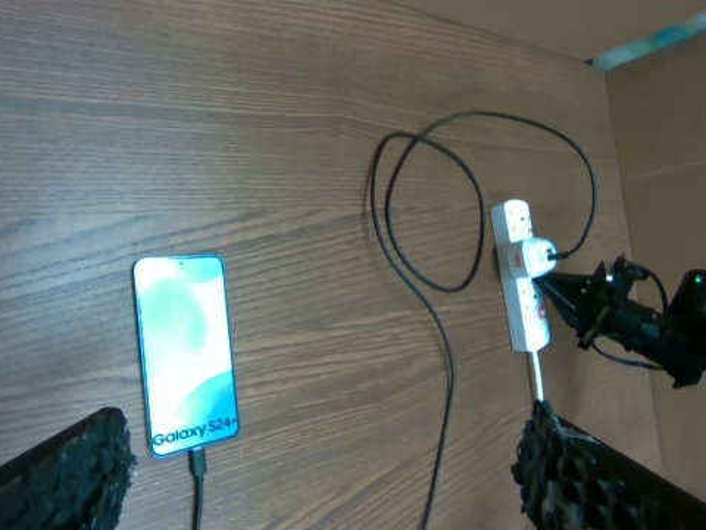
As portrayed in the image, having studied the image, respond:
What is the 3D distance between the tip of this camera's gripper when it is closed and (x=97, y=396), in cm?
32.8

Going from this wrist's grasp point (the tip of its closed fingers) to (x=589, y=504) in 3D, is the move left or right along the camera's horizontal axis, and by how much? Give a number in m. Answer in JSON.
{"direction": "right", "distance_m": 0.043}

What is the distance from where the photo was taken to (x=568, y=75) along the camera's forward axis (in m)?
0.848

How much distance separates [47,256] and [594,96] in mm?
929

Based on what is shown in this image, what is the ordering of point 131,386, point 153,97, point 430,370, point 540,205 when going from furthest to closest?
point 540,205
point 430,370
point 153,97
point 131,386

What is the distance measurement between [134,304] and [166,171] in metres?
0.116

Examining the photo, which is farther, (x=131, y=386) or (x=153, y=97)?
(x=153, y=97)

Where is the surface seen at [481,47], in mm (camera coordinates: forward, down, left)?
(701, -316, -186)

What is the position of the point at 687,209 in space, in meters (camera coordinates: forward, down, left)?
(0.852, -0.096, -0.584)

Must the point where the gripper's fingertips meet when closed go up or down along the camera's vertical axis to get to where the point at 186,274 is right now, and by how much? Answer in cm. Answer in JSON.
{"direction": "up", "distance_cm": 2.6}

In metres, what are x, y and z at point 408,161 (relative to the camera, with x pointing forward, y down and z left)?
(0.583, -0.126, -0.066)

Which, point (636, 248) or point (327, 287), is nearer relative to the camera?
point (327, 287)

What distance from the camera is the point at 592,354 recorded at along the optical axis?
802 mm

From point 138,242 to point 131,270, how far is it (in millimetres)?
24

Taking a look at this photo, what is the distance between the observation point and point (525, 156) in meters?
0.739

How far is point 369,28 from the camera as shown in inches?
22.35

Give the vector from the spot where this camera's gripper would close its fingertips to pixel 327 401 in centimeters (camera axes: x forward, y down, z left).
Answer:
(38.4, 10.3, 2.1)

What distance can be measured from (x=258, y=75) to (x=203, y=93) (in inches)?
2.51

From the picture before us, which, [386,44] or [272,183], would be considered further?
[386,44]

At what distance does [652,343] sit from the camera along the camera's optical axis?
58.5cm

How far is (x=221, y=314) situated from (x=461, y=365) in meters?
0.325

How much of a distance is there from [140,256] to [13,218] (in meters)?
0.091

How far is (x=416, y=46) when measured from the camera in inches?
24.17

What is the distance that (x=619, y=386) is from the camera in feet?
2.775

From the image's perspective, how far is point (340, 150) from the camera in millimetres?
521

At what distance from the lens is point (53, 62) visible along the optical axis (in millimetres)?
359

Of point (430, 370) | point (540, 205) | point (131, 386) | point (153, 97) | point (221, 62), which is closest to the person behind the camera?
point (131, 386)
